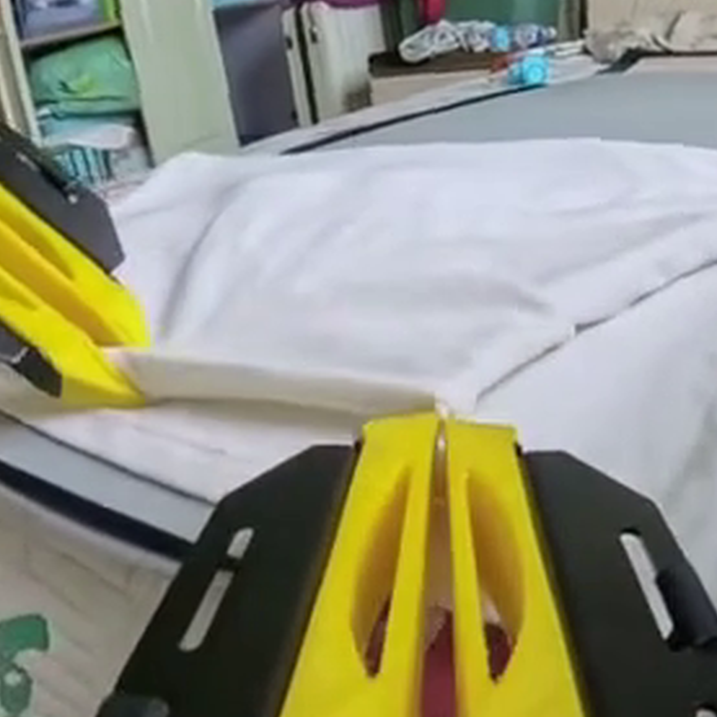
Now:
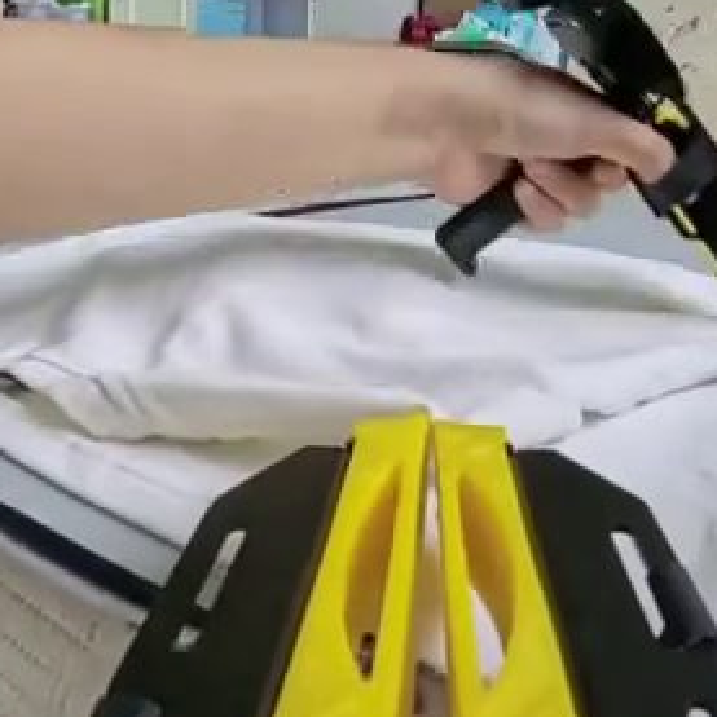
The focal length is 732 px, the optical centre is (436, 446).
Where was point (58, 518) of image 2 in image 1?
[90, 487]
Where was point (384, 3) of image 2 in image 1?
out of view
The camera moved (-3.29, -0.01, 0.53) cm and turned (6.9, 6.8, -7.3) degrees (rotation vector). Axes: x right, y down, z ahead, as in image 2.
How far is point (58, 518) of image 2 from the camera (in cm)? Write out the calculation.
Match in image 1: (90, 487)
Lens distortion: too large to triangulate
Depth by eye ≈ 20.4 cm
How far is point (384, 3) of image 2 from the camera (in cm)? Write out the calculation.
Match in image 1: out of view, so can't triangulate
Depth by eye ≈ 277.1 cm
